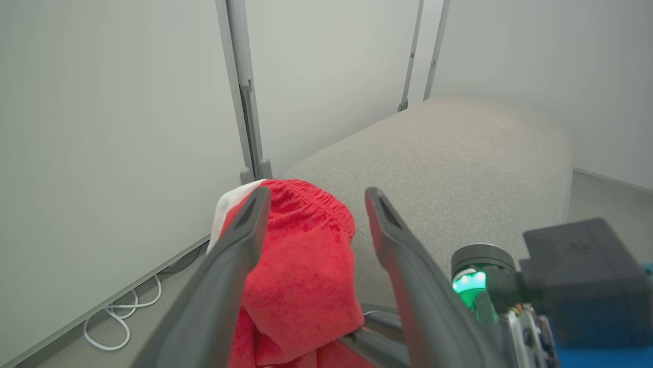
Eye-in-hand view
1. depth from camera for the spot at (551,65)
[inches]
41.4 in
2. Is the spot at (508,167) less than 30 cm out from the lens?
no
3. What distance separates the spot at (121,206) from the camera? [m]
0.552 m
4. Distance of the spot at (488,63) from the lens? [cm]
120.3 cm
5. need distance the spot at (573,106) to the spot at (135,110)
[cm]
161.7 cm
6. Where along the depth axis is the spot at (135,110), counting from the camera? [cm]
51.2 cm
